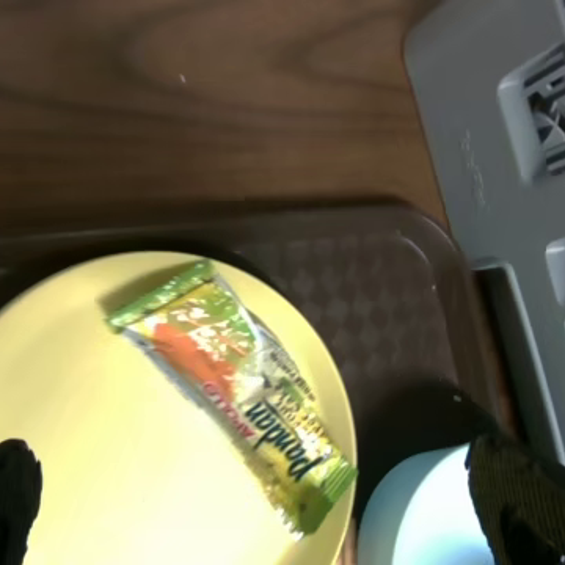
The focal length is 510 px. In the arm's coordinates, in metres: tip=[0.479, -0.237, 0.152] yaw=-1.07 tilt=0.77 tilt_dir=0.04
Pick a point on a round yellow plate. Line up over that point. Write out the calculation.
Round yellow plate: pixel (57, 416)
Where the gripper would land: (115, 424)
Gap right in the picture ~ -0.024 m
Gap up in the picture ~ 0.003 m
Picture right, in the arm's axes = (cos(yaw), sin(yaw)) = (cos(-1.07), sin(-1.07)) = (0.480, -0.877)
Picture up, in the arm's axes = (-sin(yaw), cos(yaw)) = (0.877, 0.480)
Move = gap right * picture right + gap up * picture up = -0.024 * (0.480, -0.877) + 0.003 * (0.877, 0.480) = (-0.009, 0.022) m
New position = tip + move = (0.479, -0.237) + (-0.009, 0.022) = (0.470, -0.215) m
Distance to move = sqrt((-0.009)**2 + 0.022**2) = 0.024 m
Lined up before the move (within 0.02 m)? 0.024 >= 0.02, so no
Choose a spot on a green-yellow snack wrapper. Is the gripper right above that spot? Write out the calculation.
Green-yellow snack wrapper: pixel (231, 385)
Where the gripper would land: (115, 424)
Gap right in the picture ~ 0.053 m
Gap up in the picture ~ 0.018 m
Picture right, in the arm's axes = (cos(yaw), sin(yaw)) = (cos(-1.07), sin(-1.07)) = (0.480, -0.877)
Picture up, in the arm's axes = (-sin(yaw), cos(yaw)) = (0.877, 0.480)
Move = gap right * picture right + gap up * picture up = 0.053 * (0.480, -0.877) + 0.018 * (0.877, 0.480) = (0.041, -0.038) m
New position = tip + move = (0.479, -0.237) + (0.041, -0.038) = (0.520, -0.275) m
Distance to move = sqrt(0.041**2 + (-0.038)**2) = 0.056 m
Lined up (within 0.02 m)? 0.056 >= 0.02, so no
